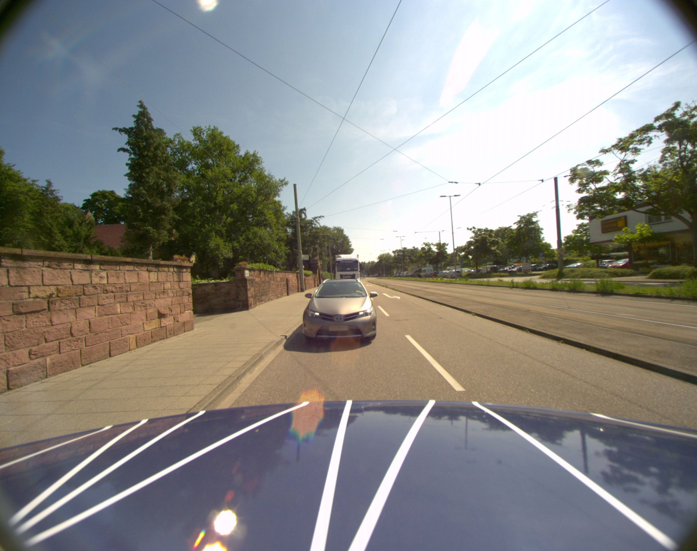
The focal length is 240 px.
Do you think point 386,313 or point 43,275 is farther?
point 386,313

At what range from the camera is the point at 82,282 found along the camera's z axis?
170 inches

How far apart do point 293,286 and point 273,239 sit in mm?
10669

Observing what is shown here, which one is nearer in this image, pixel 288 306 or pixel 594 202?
pixel 288 306

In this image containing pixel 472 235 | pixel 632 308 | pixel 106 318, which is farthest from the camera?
pixel 472 235

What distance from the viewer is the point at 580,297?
11420 mm

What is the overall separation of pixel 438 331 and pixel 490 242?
3926 centimetres

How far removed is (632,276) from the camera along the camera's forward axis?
783 inches

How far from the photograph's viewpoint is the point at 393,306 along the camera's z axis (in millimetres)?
12626

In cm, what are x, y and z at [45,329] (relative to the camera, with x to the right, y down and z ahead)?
(-468, 78, 376)

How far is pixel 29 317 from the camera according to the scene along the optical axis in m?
3.58

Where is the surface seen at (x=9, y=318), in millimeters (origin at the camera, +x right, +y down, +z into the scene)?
(-4678, 548, 3359)

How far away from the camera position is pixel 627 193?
16.8 meters

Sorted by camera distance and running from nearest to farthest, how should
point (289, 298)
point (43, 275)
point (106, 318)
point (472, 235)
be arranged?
point (43, 275) < point (106, 318) < point (289, 298) < point (472, 235)

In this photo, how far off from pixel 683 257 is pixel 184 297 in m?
38.9

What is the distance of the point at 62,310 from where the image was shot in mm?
3999

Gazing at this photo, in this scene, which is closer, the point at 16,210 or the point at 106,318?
the point at 106,318

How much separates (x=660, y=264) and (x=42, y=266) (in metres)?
35.6

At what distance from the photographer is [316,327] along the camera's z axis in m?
5.24

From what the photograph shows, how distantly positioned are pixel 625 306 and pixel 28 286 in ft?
50.1

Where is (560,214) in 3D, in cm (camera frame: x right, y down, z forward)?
(2171, -661, 2526)

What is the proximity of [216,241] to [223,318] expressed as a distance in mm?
15303

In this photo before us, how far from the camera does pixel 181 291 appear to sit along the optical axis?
22.4 ft
